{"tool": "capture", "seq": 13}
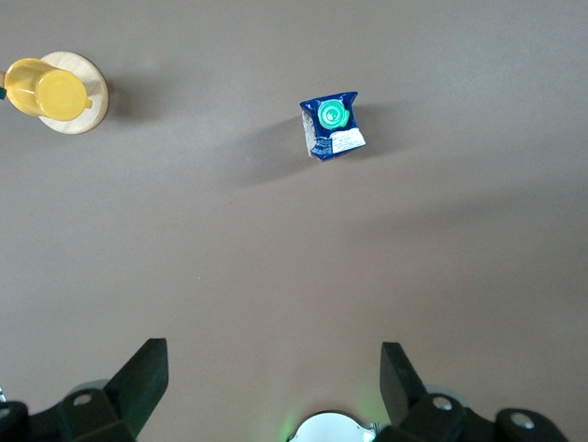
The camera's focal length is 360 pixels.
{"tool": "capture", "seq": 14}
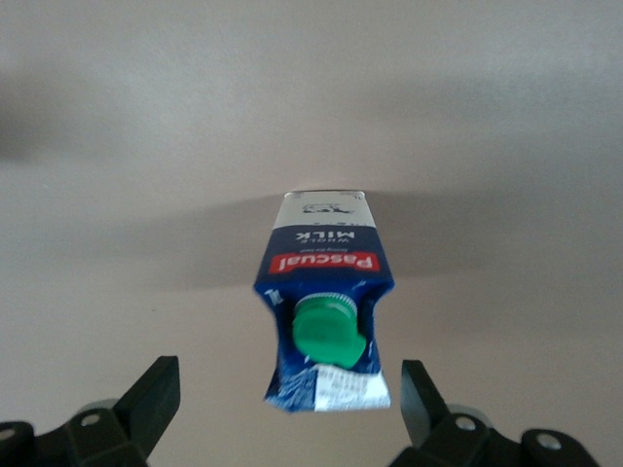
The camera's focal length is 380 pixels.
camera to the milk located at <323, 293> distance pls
0.183 meters
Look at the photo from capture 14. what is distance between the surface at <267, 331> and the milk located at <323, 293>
0.247 meters
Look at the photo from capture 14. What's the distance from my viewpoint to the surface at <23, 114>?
0.334 meters
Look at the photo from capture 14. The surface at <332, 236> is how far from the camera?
0.233 meters
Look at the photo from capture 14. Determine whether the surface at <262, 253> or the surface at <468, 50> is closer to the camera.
the surface at <468, 50>
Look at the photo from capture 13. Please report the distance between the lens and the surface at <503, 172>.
0.616 meters
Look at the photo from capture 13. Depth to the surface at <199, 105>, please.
0.613 meters
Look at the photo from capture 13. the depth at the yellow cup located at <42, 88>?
0.458 meters
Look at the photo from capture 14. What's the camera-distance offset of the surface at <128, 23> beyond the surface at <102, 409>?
0.198 meters
